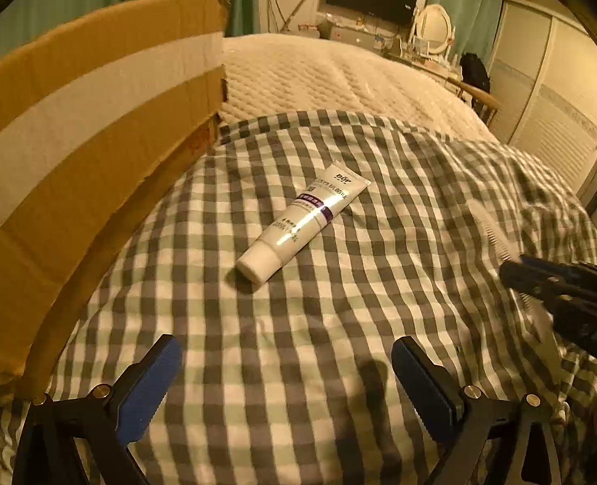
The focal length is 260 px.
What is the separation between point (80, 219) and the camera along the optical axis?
3.51 inches

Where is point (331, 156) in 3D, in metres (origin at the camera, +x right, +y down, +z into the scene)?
(0.027, -0.069, 0.196)

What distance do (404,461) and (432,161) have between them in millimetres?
223

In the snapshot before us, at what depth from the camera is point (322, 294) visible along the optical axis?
145 mm

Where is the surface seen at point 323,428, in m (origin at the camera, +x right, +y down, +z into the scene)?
(0.013, 0.084, 0.094)

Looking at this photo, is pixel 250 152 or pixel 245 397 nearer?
pixel 245 397

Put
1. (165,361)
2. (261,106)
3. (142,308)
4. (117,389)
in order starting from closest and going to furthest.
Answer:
1. (117,389)
2. (165,361)
3. (142,308)
4. (261,106)

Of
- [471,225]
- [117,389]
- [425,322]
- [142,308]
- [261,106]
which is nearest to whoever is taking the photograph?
[117,389]

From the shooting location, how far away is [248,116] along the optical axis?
229 mm

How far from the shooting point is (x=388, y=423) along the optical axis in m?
0.097

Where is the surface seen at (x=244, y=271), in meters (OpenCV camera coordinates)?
(-0.030, 0.016, 0.138)

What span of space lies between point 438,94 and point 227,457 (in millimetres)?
602

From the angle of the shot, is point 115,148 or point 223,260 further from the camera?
point 223,260

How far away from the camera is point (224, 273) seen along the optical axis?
14.2 centimetres

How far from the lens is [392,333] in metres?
0.131

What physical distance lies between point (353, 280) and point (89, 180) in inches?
6.18

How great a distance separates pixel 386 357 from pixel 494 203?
0.172 m

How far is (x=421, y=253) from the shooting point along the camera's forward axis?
0.169m

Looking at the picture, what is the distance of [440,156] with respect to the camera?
19.6 centimetres

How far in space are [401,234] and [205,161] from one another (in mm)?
166

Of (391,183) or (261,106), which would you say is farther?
(261,106)

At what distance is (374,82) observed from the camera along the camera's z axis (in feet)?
0.982

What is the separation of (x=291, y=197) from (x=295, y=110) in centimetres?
12.2
